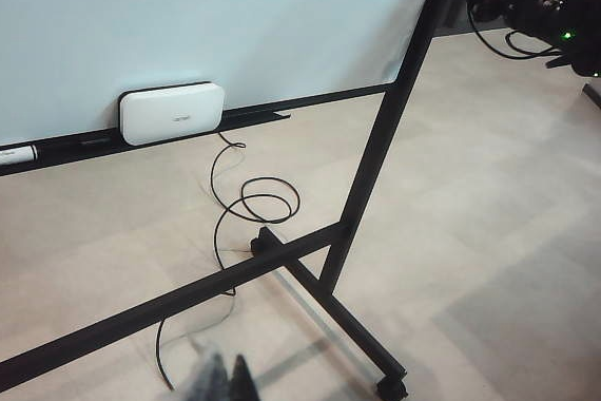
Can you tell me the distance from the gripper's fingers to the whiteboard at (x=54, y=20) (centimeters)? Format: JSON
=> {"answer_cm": 44.6}
